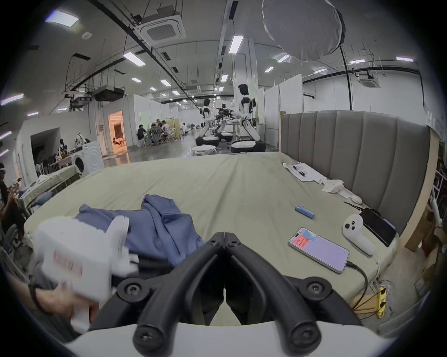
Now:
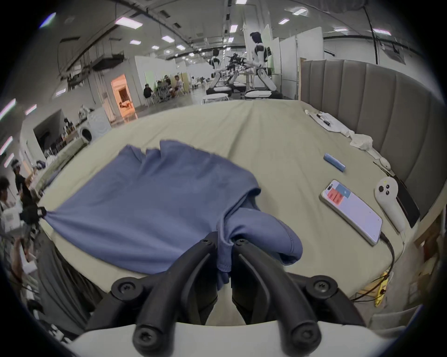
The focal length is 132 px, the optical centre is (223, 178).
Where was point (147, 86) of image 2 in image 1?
[141, 126]
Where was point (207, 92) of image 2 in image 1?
[197, 141]
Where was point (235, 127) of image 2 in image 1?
[221, 185]
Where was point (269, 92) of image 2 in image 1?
[254, 142]
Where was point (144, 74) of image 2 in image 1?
[140, 115]
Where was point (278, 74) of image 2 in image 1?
[262, 123]
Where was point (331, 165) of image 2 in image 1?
[301, 214]
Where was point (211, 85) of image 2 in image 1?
[201, 133]
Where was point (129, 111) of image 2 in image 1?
[121, 149]
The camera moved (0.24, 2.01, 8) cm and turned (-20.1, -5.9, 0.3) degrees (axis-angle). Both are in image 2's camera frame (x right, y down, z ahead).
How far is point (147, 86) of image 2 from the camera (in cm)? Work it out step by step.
Match in image 1: (141, 126)
Lens distortion: too large to triangulate
Depth ≈ 466.8 cm
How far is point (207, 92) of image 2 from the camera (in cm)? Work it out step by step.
Match in image 1: (197, 141)
Lens distortion: too large to triangulate
Depth ≈ 330.4 cm
